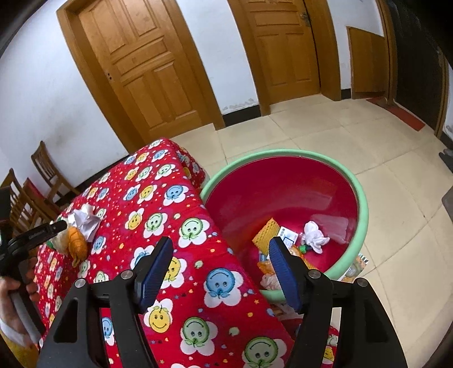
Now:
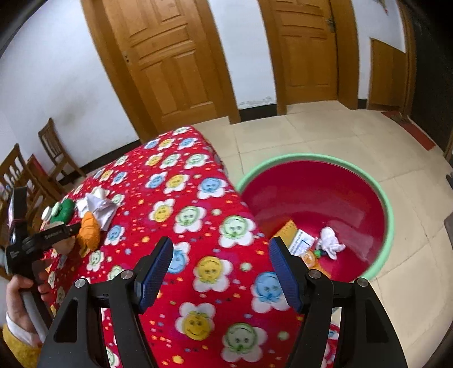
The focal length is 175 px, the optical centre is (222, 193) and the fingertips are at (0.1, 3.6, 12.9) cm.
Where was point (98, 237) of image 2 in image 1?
[85, 248]
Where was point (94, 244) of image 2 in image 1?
[83, 254]
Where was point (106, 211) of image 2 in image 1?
[91, 224]
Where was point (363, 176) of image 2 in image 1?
[333, 165]
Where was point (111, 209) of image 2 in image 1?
[95, 222]
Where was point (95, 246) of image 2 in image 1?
[84, 257]
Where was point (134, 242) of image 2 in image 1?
[113, 249]
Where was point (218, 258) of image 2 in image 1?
[176, 258]
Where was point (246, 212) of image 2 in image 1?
[203, 213]
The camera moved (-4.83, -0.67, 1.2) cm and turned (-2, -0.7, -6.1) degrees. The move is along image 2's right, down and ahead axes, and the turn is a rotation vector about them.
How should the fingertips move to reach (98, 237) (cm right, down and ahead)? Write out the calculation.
In image 1: (85, 248)
Lens distortion: too large to triangulate
Estimated depth ≈ 20.3 cm
Right of the camera ≈ -18.3 cm
Down from the camera ≈ 6.4 cm
From the fingertips = (right, down, depth) - fingertips = (-18.3, 6.4, 20.3) - (0.1, 3.6, 12.9) = (-18.4, 2.8, 7.4) cm
Between the fingers? no
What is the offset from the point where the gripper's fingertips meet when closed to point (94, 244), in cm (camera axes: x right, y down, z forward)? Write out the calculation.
In image 1: (83, 254)
Lens distortion: too large to triangulate
Estimated depth ≈ 19.6 cm
Right of the camera ≈ -18.5 cm
Down from the camera ≈ 7.3 cm
From the fingertips = (right, down, depth) - fingertips = (-18.5, 7.3, 19.6) - (0.1, 3.6, 12.9) = (-18.6, 3.7, 6.7) cm
Between the fingers? no
